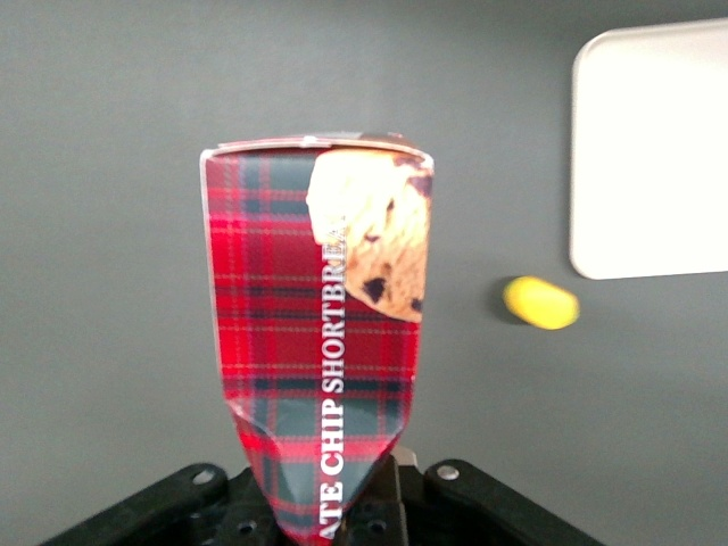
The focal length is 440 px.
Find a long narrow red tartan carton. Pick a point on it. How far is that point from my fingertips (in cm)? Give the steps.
Where the fingertips would meet: pixel (334, 420), depth ≈ 16.3 cm
Long narrow red tartan carton: pixel (316, 218), depth ≈ 7.1 cm
Ahead = object depth - fingertip depth = 7.1 - 16.3 = -9.2 cm
Right of the fingertips ≈ 0.4 cm
Down from the fingertips ≈ -6.2 cm
Straight-line distance = √(ahead² + right² + down²) = √((-9.2)² + 0.4² + (-6.2)²) = 11.1 cm
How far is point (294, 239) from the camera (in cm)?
7.2
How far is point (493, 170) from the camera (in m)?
0.510
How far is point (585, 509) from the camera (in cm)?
59.0
